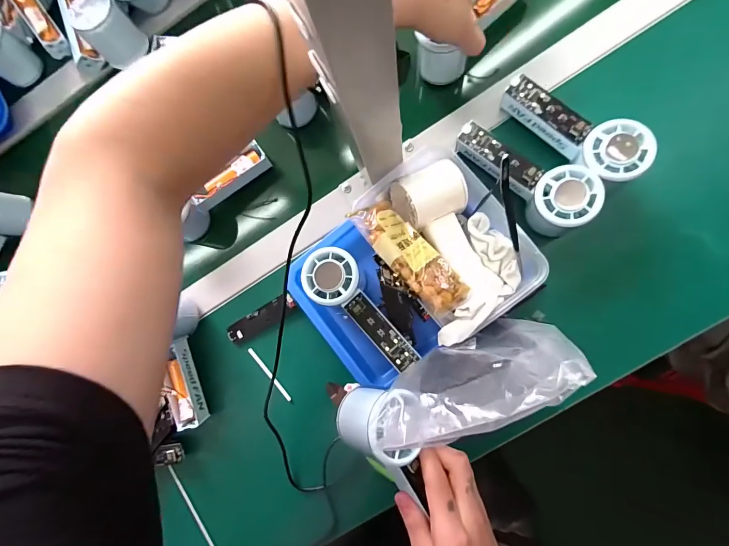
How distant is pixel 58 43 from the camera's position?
441 mm

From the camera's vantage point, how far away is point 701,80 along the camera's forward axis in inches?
15.40

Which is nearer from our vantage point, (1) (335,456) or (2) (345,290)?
(2) (345,290)

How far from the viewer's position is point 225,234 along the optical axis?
465 millimetres

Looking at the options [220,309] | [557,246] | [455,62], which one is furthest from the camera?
[557,246]

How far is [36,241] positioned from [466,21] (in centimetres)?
35.1

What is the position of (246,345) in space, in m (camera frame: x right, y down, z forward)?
(-0.140, 0.086, 0.416)

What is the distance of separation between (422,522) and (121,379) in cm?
25.5

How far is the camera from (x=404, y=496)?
0.994 ft

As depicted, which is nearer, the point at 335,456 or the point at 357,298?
the point at 357,298

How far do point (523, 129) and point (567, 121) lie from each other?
5.0 centimetres

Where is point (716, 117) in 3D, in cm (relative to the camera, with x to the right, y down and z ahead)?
(37.8, -16.7, 38.5)

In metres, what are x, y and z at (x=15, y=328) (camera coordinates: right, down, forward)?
(-0.169, 0.027, 0.170)

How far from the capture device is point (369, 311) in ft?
1.15

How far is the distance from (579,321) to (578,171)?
0.849 ft

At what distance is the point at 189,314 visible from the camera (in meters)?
0.41

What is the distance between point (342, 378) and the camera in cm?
41.2

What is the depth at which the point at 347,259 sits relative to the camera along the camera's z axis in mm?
349

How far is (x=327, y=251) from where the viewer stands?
0.35 meters

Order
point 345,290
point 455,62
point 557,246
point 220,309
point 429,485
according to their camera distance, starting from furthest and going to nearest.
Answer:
point 557,246
point 220,309
point 455,62
point 345,290
point 429,485

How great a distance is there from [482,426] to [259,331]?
0.932 feet

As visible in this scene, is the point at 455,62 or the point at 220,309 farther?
the point at 220,309

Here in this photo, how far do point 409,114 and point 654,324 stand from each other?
0.41 m
